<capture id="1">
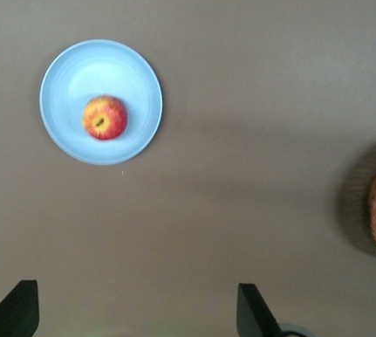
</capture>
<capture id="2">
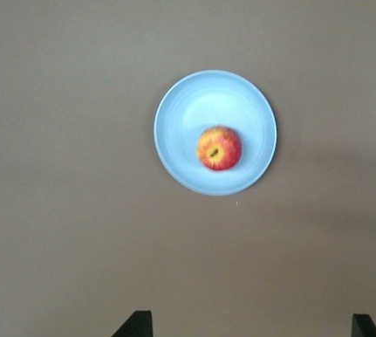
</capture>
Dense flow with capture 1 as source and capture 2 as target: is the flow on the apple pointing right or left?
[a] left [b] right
b
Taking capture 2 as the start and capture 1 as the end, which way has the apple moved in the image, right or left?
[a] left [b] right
a
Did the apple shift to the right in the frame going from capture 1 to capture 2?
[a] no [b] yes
b
